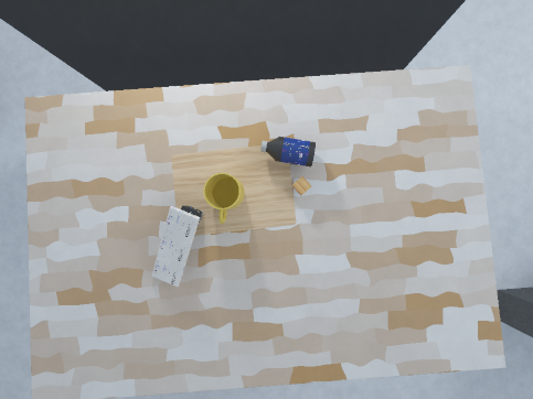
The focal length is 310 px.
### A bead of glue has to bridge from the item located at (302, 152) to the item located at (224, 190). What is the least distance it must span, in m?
0.096m

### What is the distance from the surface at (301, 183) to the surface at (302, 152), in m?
0.081m

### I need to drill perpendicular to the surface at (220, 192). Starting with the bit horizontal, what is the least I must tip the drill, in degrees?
89°

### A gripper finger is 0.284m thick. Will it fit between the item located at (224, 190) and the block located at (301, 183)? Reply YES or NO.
NO

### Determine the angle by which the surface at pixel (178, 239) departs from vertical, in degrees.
67°

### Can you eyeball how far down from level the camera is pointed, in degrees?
87°

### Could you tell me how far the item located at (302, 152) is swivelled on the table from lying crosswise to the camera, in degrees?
10°

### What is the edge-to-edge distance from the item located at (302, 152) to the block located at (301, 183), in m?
0.027m

